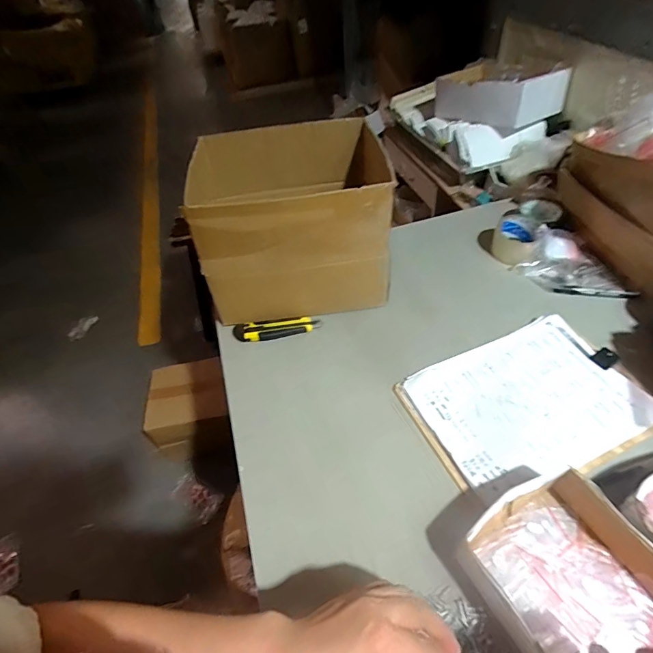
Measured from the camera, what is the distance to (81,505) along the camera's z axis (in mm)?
1550

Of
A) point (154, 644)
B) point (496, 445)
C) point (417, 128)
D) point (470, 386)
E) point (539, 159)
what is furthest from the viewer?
point (417, 128)

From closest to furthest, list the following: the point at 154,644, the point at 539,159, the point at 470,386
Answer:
1. the point at 154,644
2. the point at 470,386
3. the point at 539,159

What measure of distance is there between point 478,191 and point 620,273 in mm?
391

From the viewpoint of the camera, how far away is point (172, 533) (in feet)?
4.344

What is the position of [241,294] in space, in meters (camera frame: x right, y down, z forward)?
(-0.147, -0.056, 0.678)

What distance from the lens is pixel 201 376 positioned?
1.391m

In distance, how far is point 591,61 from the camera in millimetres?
900

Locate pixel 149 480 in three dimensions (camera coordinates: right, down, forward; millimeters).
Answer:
(-661, 577, 1467)

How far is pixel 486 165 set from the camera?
977mm

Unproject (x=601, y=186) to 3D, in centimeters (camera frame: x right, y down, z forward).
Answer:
(48.6, -24.8, 69.2)

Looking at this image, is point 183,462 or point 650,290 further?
point 183,462

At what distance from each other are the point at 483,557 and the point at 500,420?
7.04 inches

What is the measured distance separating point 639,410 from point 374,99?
1.890m

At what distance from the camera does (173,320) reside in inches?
78.10

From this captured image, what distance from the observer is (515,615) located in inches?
14.45

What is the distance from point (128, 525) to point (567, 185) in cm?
166.9

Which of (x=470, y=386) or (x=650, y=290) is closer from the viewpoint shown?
(x=470, y=386)

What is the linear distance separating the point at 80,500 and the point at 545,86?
208.2 centimetres

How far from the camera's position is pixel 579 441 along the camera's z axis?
518 mm

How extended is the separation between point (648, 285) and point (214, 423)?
49.81 inches

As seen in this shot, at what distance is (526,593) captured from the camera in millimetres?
415

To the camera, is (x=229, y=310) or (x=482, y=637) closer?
(x=482, y=637)
